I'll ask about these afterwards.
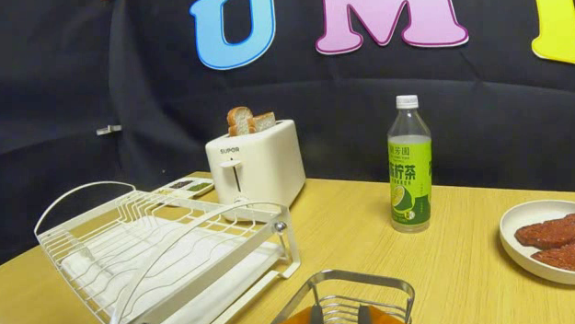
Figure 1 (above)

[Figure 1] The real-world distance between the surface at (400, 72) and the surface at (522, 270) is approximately 49.7 centimetres.
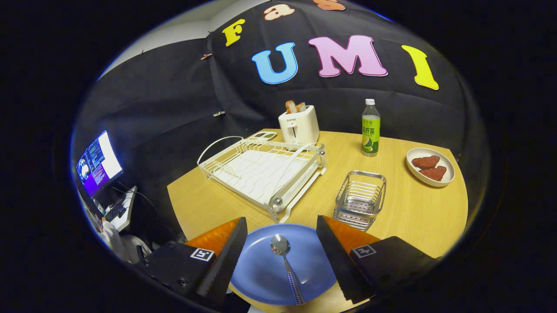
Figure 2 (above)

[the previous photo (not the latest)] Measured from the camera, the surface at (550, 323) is 15.4 centimetres away.
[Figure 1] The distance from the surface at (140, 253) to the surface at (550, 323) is 54.8 centimetres.
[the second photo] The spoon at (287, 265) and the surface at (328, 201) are 18.6 centimetres apart.
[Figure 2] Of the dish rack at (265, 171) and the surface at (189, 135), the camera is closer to the dish rack at (265, 171).
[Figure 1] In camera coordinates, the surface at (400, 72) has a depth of 58.2 centimetres.
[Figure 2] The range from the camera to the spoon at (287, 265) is 17.9 centimetres.
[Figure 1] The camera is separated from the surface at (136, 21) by 90.3 centimetres.
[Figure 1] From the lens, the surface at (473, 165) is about 56.1 centimetres away.
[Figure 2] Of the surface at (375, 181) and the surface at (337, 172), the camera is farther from the surface at (337, 172).
